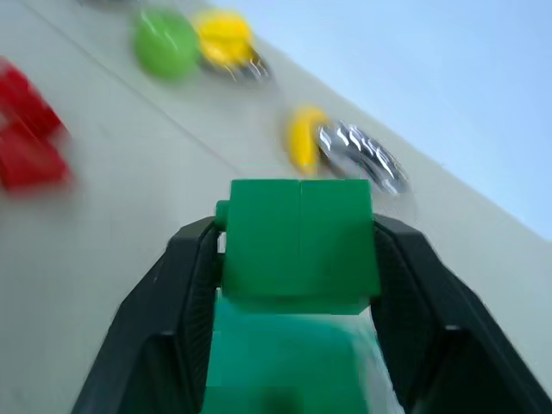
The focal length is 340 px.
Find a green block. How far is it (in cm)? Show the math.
Location: (299, 254)
Edge pixels: (226, 247), (373, 247)
Size in the image = 373 − 226 = 147 px
True size ≈ 3.8 cm
Depth = focal length × true size ÷ size in the image = 340 × 3.8 ÷ 147 = 8.8 cm
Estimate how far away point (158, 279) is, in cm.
6.6
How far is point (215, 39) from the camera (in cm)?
48.9
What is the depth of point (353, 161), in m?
0.49
